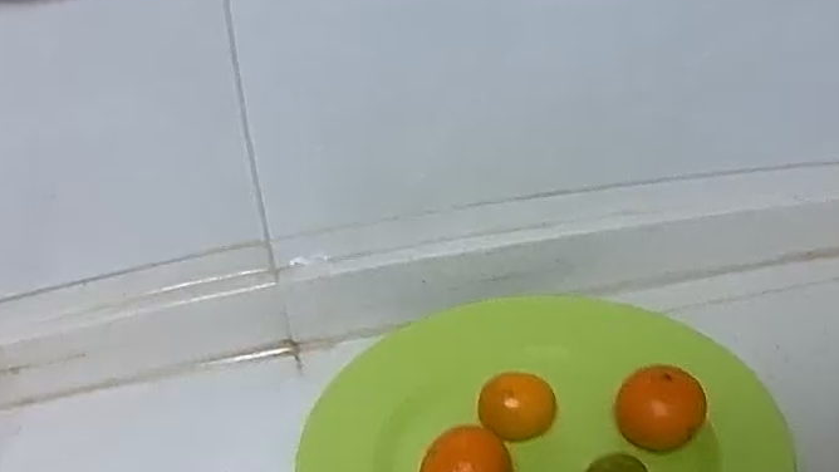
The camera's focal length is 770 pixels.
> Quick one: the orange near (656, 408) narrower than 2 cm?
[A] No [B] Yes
[A] No
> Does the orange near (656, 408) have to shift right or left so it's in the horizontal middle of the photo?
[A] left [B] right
[A] left
